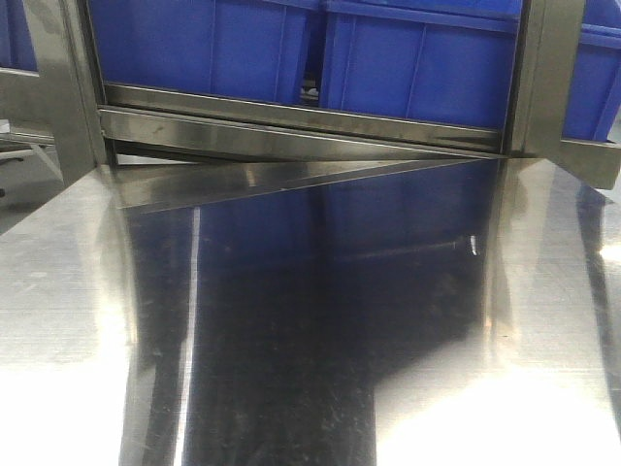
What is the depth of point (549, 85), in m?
0.63
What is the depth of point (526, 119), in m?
0.65
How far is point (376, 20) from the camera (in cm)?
67.4
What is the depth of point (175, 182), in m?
0.68
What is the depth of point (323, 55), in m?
0.72
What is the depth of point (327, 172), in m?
0.68
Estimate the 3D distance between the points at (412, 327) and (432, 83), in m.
0.50
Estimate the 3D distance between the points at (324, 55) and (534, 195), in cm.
37.0
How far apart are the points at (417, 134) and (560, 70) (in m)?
0.20
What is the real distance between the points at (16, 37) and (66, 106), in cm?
17.5
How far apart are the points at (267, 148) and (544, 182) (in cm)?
39.6
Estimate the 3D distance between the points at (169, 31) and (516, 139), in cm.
52.5
